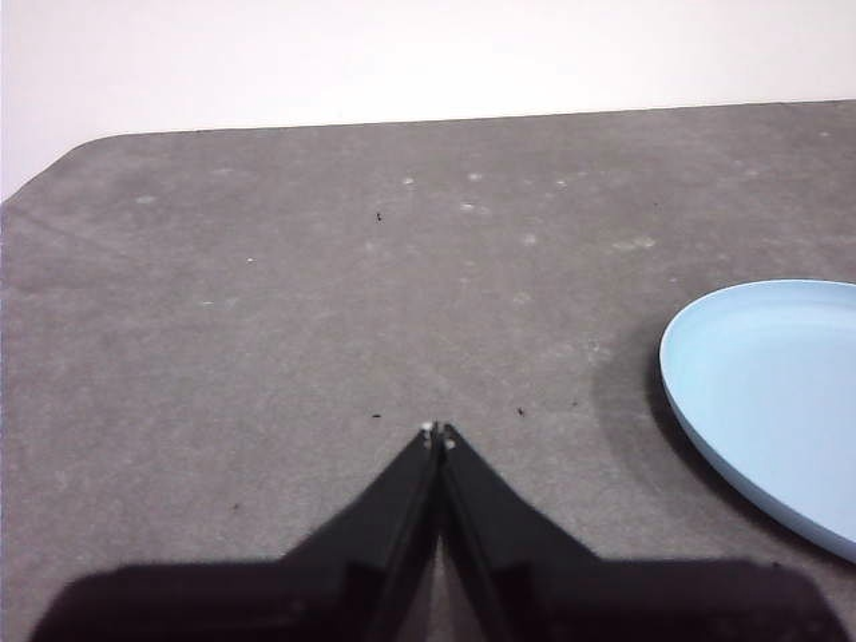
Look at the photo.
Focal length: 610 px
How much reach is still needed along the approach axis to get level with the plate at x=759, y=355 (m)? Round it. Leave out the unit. 0.19
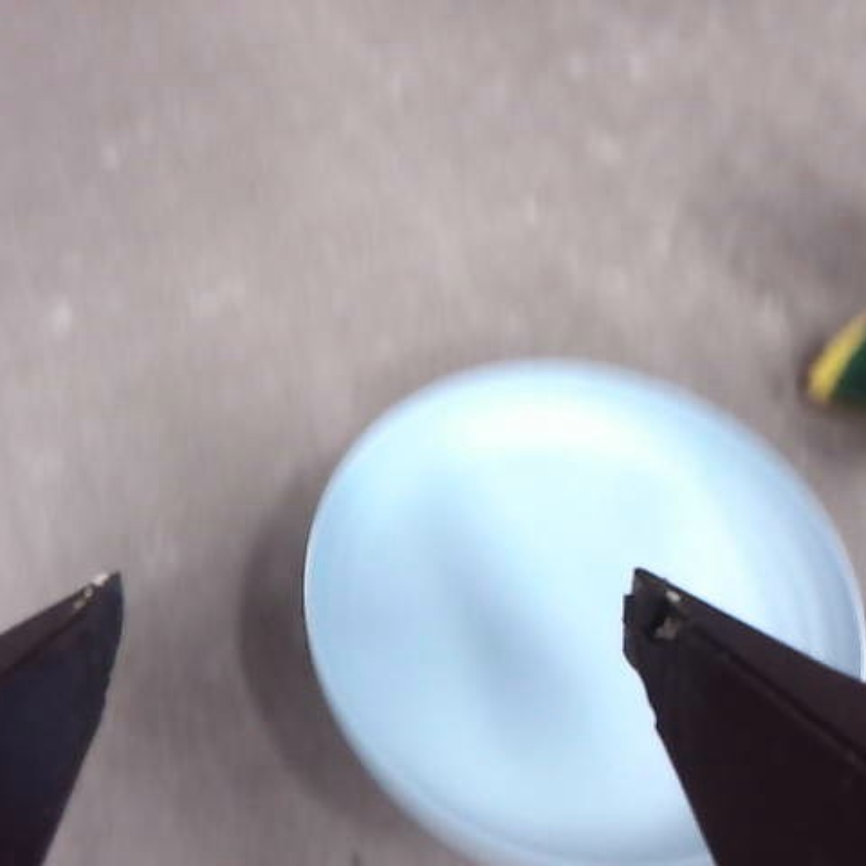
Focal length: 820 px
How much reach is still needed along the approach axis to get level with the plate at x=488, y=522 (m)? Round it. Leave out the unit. 0.19
